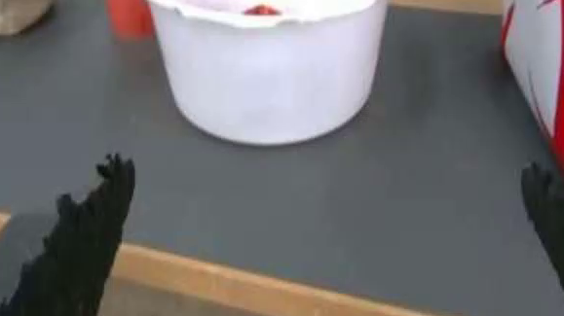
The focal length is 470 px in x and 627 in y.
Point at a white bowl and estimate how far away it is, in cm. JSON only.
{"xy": [263, 81], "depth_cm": 35.3}
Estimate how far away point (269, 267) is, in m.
0.304
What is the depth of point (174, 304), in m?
1.303
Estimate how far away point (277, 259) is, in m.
0.309
